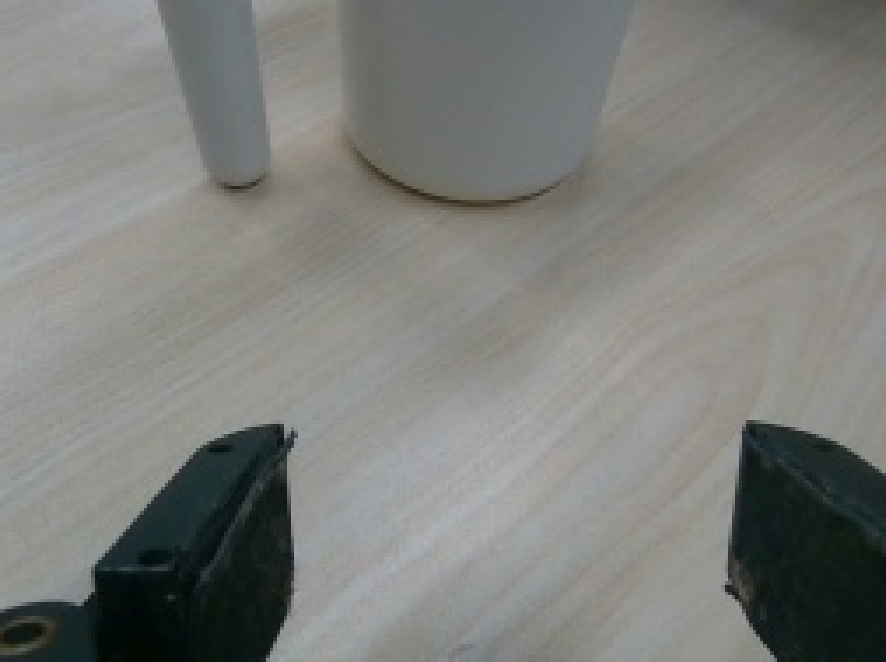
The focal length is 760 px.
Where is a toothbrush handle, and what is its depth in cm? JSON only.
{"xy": [225, 78], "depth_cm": 16.9}
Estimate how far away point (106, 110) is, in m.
0.213
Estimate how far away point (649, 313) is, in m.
0.182
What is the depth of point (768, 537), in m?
0.090
